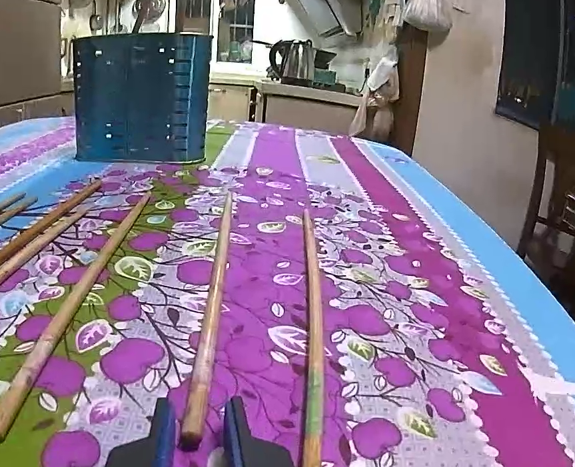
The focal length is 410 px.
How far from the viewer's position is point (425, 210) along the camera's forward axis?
402mm

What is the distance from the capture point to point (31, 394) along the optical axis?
115mm

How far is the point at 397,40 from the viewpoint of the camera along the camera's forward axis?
4.897 ft

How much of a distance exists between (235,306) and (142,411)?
7.7cm

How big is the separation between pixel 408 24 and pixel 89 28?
2464 mm

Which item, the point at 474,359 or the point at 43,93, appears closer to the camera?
the point at 474,359

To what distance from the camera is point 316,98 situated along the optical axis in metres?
1.736

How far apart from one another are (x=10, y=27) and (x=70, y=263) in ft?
3.715

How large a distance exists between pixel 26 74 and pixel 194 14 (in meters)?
2.708

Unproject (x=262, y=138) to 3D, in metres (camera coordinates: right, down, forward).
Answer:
(-0.034, -0.146, 0.618)

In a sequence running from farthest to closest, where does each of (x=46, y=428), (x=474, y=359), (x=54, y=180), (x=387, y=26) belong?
(x=387, y=26) > (x=54, y=180) > (x=474, y=359) > (x=46, y=428)

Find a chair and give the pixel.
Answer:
(558, 169)

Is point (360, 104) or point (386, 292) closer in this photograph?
point (386, 292)

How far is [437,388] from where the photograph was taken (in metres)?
0.158

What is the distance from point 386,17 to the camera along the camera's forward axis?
1510mm

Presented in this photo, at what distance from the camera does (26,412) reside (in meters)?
0.107

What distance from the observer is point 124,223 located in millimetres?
249

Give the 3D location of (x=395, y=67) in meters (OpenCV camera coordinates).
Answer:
(0.453, -0.673, 1.515)
